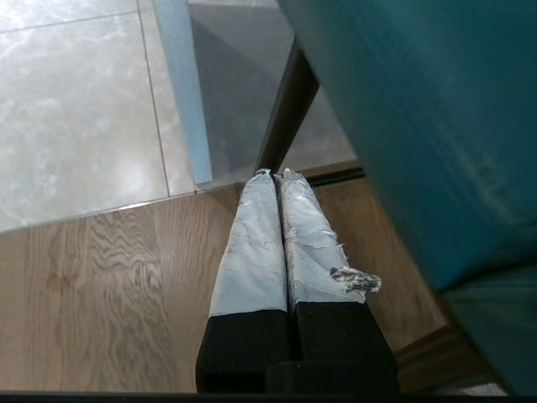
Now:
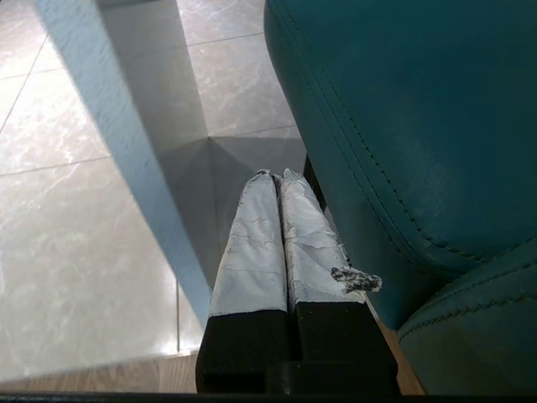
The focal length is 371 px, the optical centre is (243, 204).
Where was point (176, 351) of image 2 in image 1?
[167, 197]
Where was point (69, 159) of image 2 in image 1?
[19, 23]
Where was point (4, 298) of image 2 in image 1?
out of view
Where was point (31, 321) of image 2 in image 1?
[16, 181]
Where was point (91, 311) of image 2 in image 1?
[78, 168]
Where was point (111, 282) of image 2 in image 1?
[93, 142]
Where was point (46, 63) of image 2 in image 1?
out of view
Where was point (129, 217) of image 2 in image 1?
[100, 82]
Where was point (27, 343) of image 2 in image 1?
[18, 199]
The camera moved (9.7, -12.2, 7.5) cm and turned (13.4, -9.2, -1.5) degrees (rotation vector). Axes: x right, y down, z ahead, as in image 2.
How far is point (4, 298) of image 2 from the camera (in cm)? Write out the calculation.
Match in image 1: out of view, so can't triangulate
Estimated depth ≈ 85.0 cm
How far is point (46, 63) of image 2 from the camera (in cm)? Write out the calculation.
Match in image 1: out of view, so can't triangulate
Estimated depth ≈ 159.4 cm
